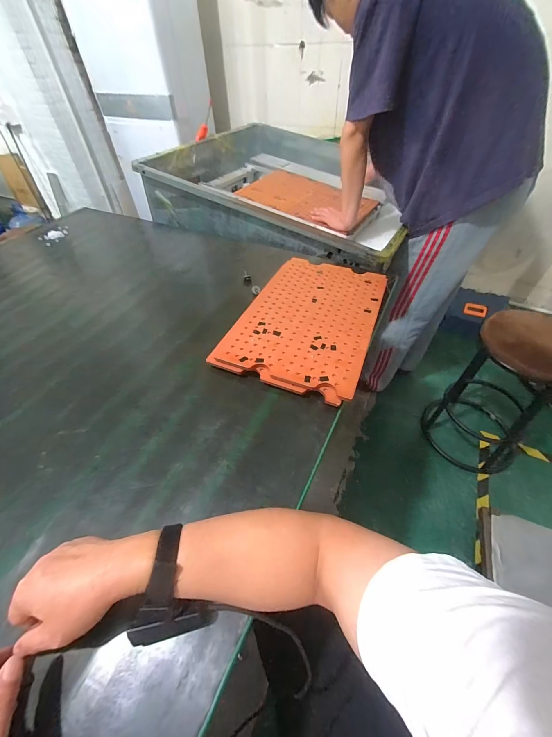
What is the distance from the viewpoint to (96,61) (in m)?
1.379

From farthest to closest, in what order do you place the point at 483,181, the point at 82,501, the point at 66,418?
the point at 483,181
the point at 66,418
the point at 82,501

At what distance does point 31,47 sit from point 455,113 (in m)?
1.833

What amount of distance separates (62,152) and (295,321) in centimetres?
194.0

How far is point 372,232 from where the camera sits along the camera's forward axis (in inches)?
44.22

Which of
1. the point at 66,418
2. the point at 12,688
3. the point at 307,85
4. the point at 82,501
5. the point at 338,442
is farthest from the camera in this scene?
the point at 307,85

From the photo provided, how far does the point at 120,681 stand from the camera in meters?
0.277

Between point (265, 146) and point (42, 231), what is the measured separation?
1.105m

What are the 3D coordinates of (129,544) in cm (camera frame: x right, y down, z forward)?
(-14.5, 17.4, 28.7)

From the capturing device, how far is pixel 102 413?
0.469 meters

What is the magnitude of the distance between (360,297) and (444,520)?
87.4 cm

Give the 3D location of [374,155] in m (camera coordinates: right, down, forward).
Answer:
(0.304, -0.656, 0.896)

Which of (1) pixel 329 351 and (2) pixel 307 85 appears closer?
(1) pixel 329 351

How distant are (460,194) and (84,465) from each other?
0.996m

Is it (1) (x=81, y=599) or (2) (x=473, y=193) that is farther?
(2) (x=473, y=193)

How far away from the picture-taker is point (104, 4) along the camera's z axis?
1120 mm

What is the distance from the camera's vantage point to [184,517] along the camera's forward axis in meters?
0.368

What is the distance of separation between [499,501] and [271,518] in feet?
3.691

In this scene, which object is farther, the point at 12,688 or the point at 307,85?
the point at 307,85

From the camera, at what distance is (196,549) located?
283 mm

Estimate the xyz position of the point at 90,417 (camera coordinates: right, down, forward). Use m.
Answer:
(-0.295, 0.077, 0.463)

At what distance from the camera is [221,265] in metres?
0.790

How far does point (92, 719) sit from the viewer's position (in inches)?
10.29
